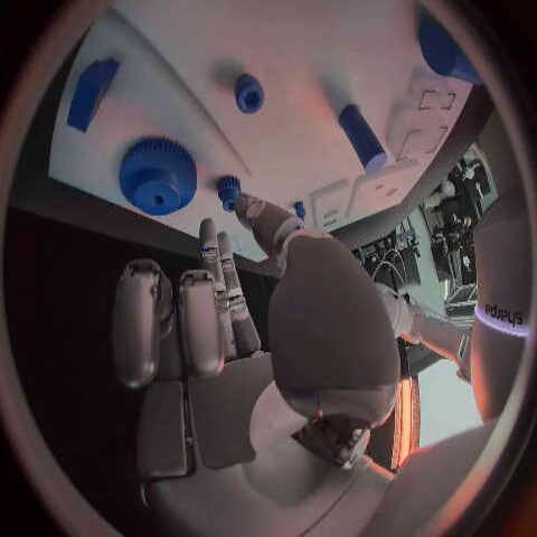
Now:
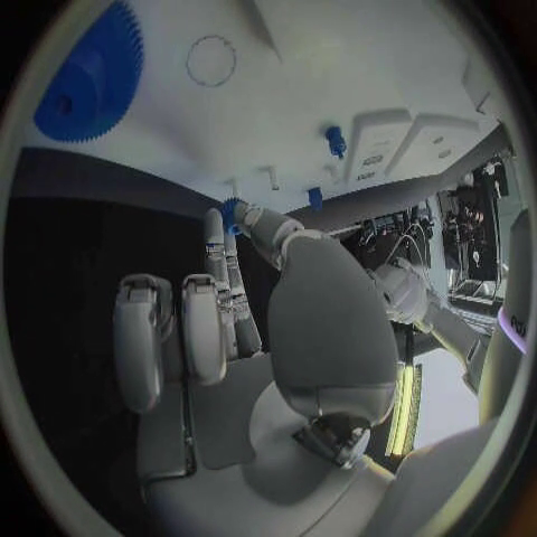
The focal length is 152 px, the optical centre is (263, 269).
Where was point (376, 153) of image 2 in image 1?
[331, 209]
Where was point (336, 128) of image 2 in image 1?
[299, 202]
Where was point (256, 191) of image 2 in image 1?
[250, 243]
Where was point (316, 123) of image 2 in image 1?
[284, 203]
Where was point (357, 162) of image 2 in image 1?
[319, 217]
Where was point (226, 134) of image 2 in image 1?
[232, 214]
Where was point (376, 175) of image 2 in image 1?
[338, 220]
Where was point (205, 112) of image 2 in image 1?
[221, 205]
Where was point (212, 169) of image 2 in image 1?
[221, 232]
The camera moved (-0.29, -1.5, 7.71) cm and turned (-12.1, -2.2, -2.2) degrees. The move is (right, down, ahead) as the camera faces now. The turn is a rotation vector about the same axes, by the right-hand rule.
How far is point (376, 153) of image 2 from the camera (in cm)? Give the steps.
Same point in image 1: (331, 209)
Lens distortion: too large to triangulate
Depth ≈ 12.2 cm
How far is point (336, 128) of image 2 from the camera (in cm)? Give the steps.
Same point in image 1: (299, 202)
Lens distortion: too large to triangulate
Depth ≈ 9.8 cm
